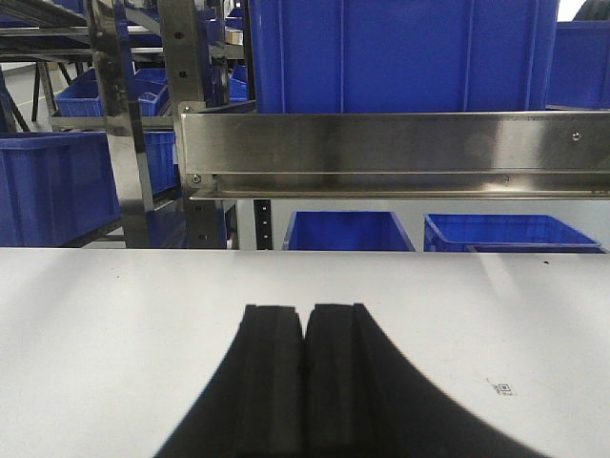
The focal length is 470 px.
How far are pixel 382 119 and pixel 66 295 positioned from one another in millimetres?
392

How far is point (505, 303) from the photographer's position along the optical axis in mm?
487

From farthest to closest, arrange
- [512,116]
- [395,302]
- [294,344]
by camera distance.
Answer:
[512,116]
[395,302]
[294,344]

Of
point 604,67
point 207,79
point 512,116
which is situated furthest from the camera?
point 604,67

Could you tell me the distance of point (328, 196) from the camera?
0.568 m

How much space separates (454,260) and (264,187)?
24.5 cm

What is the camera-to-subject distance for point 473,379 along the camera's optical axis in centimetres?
39.4

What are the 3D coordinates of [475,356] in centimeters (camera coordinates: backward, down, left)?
(-41.8, 12.6, -15.0)

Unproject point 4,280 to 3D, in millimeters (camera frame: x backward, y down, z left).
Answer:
(-533, 74, 338)

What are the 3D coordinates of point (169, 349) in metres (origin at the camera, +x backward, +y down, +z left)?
(-0.424, 0.122, 0.122)

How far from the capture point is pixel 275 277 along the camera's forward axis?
534 millimetres

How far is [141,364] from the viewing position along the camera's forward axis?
0.408 m

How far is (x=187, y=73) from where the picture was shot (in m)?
0.635

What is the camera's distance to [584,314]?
0.470 m

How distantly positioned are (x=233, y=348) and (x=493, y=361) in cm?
37.9

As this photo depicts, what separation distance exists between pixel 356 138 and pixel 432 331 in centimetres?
22.2

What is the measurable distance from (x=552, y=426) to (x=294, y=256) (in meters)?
0.318

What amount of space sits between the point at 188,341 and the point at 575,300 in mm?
392

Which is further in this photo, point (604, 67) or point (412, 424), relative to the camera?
point (604, 67)

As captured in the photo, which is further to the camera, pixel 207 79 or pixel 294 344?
pixel 207 79

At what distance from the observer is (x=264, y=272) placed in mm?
543

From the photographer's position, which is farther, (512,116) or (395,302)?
(512,116)

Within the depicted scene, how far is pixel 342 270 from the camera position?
54.5 cm
